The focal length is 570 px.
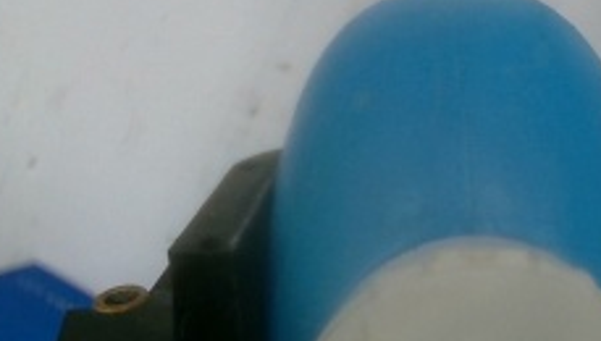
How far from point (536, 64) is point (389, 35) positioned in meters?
0.02

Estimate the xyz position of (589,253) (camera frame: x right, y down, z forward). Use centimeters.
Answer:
(3.5, 1.0, 6.5)

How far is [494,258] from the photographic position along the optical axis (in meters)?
0.06

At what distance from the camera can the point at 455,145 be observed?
0.07 m

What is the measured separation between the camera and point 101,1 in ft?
1.19

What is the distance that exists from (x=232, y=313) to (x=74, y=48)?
33.2cm

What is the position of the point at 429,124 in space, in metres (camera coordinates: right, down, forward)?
(0.017, -0.006, 0.075)

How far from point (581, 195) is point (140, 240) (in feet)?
1.08

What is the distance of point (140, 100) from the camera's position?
360 millimetres

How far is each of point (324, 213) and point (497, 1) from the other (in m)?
0.05

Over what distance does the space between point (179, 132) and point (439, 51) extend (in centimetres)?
28.7

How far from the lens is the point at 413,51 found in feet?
0.28

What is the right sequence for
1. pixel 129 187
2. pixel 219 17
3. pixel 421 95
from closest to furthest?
pixel 421 95 → pixel 219 17 → pixel 129 187

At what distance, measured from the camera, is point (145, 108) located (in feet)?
1.18

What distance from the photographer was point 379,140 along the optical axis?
0.252 feet

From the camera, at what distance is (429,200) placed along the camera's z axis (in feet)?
0.23

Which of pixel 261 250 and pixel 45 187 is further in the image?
pixel 45 187

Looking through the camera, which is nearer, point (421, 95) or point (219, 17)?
point (421, 95)

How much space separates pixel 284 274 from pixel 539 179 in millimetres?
37

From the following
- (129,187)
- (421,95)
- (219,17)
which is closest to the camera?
(421,95)

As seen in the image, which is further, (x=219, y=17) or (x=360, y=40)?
(x=219, y=17)

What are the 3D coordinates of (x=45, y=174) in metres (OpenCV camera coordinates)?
(-0.156, 0.003, 0.382)

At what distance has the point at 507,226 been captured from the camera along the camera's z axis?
0.07m
